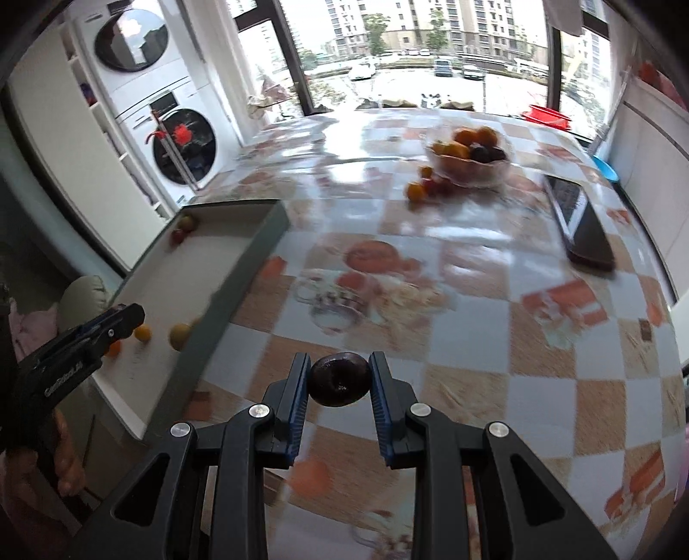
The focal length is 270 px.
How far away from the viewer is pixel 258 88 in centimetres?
133.2

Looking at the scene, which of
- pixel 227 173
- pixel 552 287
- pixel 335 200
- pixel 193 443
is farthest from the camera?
pixel 227 173

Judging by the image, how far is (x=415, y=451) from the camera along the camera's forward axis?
0.06 metres

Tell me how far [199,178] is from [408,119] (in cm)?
140.2

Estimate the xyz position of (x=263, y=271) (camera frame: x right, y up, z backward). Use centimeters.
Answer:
(-7.9, 2.5, -27.6)

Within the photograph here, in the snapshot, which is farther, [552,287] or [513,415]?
[552,287]

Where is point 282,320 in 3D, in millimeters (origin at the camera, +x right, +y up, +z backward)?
(-49, -23, -233)

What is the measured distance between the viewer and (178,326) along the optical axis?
0.22m

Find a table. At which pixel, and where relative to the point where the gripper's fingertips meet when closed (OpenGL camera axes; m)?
(474,328), offset (0.106, 0.010, -0.058)

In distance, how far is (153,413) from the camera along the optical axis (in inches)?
6.35

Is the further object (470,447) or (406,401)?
(406,401)

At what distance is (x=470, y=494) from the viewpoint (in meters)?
0.11

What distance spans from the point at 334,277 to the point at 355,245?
43 mm

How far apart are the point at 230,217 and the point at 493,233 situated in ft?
1.09

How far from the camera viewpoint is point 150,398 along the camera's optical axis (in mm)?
207

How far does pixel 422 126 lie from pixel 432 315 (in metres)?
0.41

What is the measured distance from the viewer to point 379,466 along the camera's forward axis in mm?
147

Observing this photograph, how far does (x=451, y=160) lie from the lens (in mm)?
256
